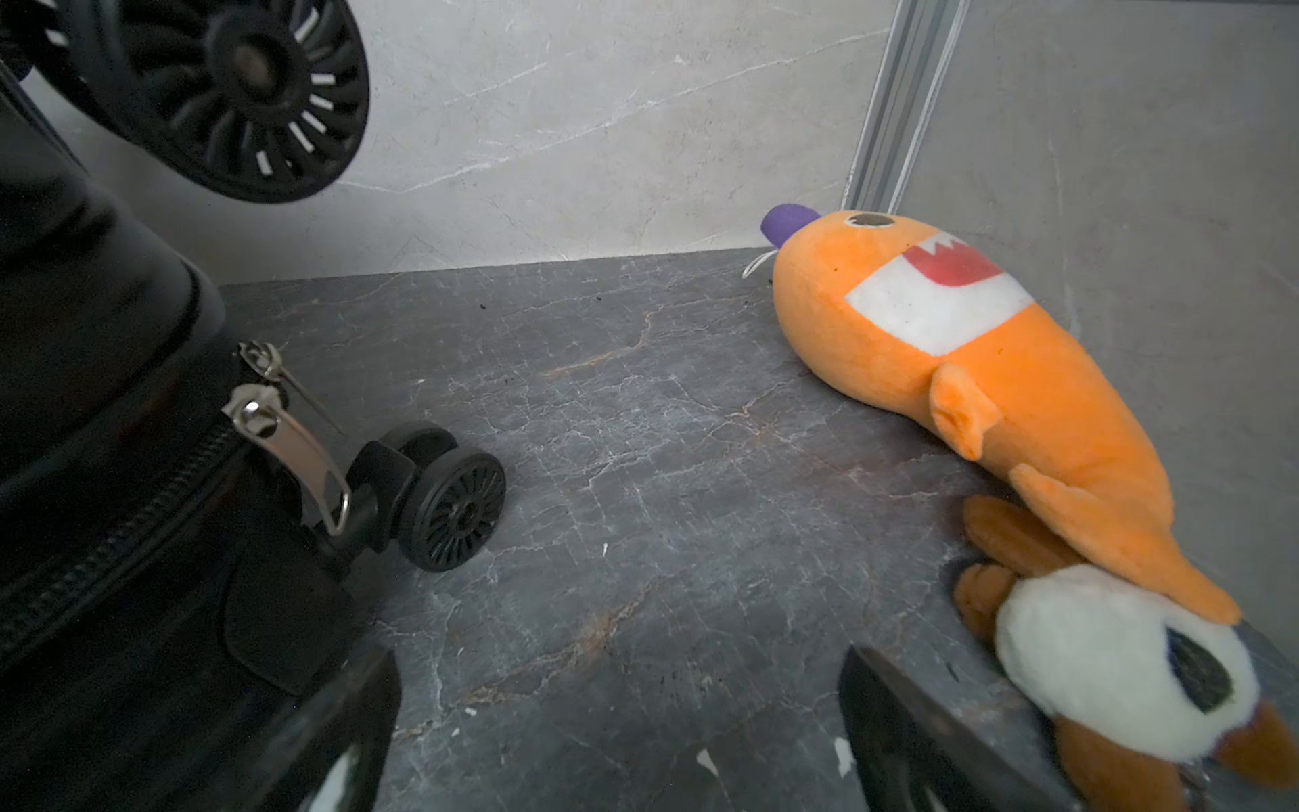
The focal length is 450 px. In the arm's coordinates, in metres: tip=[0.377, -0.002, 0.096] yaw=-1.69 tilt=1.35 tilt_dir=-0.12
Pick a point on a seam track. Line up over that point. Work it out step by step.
Seam track: pixel (125, 545)
Where the gripper would land: (631, 787)
Gap right in the picture ≈ -0.107 m
Gap up in the picture ≈ 0.015 m
Picture right, in the arm's axes = (cos(yaw), sin(yaw)) = (cos(-1.69), sin(-1.69)) = (-0.119, -0.993)
Picture up, in the arm's axes = (-sin(yaw), cos(yaw)) = (0.993, -0.119)
Move = gap right × picture right + gap up × picture up = -0.107 × (-0.119, -0.993) + 0.015 × (0.993, -0.119) = (0.028, 0.104) m
Target = tip + move = (0.377, -0.002) + (0.028, 0.104) = (0.405, 0.102) m
Length of the move = √(0.028² + 0.104²) = 0.108 m
Lined up before the move (within 0.02 m)? 0.108 ≥ 0.02, so no
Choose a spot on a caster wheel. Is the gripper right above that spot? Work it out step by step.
Caster wheel: pixel (454, 516)
Where the gripper would land: (631, 787)
Gap right in the picture ≈ -0.073 m
Gap up in the picture ≈ 0.077 m
Picture right, in the arm's axes = (cos(yaw), sin(yaw)) = (cos(-1.69), sin(-1.69)) = (-0.119, -0.993)
Picture up, in the arm's axes = (-sin(yaw), cos(yaw)) = (0.993, -0.119)
Move = gap right × picture right + gap up × picture up = -0.073 × (-0.119, -0.993) + 0.077 × (0.993, -0.119) = (0.085, 0.063) m
Target = tip + move = (0.377, -0.002) + (0.085, 0.063) = (0.462, 0.061) m
Length of the move = √(0.085² + 0.063²) = 0.106 m
Lined up (within 0.02 m)? 0.106 ≥ 0.02, so no
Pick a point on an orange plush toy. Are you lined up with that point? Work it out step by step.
Orange plush toy: pixel (985, 366)
Where the gripper would land: (631, 787)
Gap right in the picture ≈ 0.165 m
Gap up in the picture ≈ 0.134 m
Picture right, in the arm's axes = (cos(yaw), sin(yaw)) = (cos(-1.69), sin(-1.69)) = (-0.119, -0.993)
Picture up, in the arm's axes = (-sin(yaw), cos(yaw)) = (0.993, -0.119)
Move = gap right × picture right + gap up × picture up = 0.165 × (-0.119, -0.993) + 0.134 × (0.993, -0.119) = (0.113, -0.180) m
Target = tip + move = (0.377, -0.002) + (0.113, -0.180) = (0.490, -0.182) m
Length of the move = √(0.113² + (-0.180)²) = 0.213 m
Lined up (within 0.02 m)? 0.213 ≥ 0.02, so no
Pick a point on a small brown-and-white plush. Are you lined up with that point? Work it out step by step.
Small brown-and-white plush: pixel (1125, 668)
Where the gripper would land: (631, 787)
Gap right in the picture ≈ 0.160 m
Gap up in the picture ≈ 0.022 m
Picture right, in the arm's axes = (cos(yaw), sin(yaw)) = (cos(-1.69), sin(-1.69)) = (-0.119, -0.993)
Picture up, in the arm's axes = (-sin(yaw), cos(yaw)) = (0.993, -0.119)
Move = gap right × picture right + gap up × picture up = 0.160 × (-0.119, -0.993) + 0.022 × (0.993, -0.119) = (0.003, -0.161) m
Target = tip + move = (0.377, -0.002) + (0.003, -0.161) = (0.380, -0.163) m
Length of the move = √(0.003² + (-0.161)²) = 0.161 m
Lined up (within 0.02 m)? 0.161 ≥ 0.02, so no
